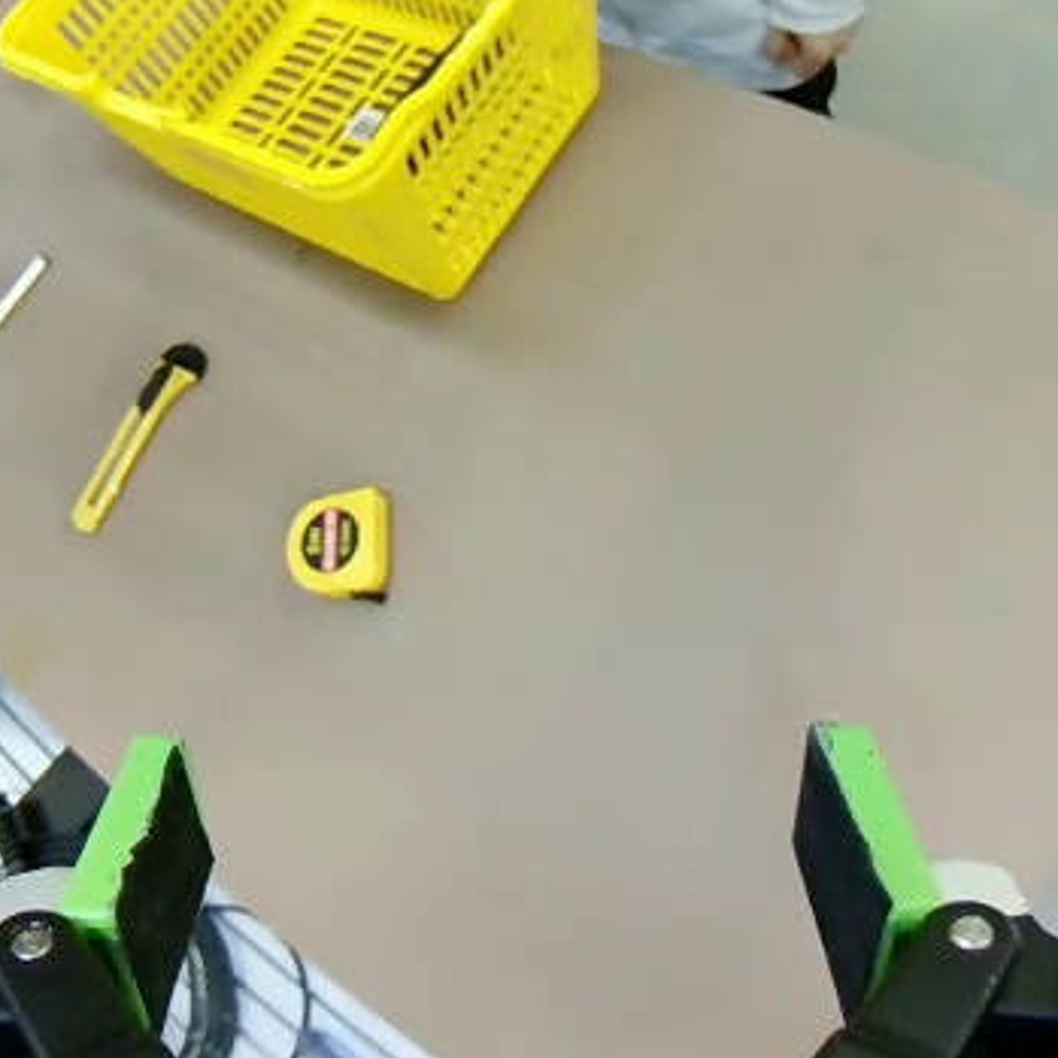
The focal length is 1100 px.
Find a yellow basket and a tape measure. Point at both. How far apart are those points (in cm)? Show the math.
Yellow basket: at (325, 10), depth ≈ 82.8 cm
Tape measure: at (338, 535), depth ≈ 62.5 cm
Gap in the image plane ≈ 39.0 cm
Depth gap = 82.8 − 62.5 = 20.3 cm
Total distance = √(gap in the image plane² + depth gap²) = √(39.0² + 20.3²) = 44.0 cm
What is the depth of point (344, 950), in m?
0.547
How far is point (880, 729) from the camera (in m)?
0.526
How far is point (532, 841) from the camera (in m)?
0.548
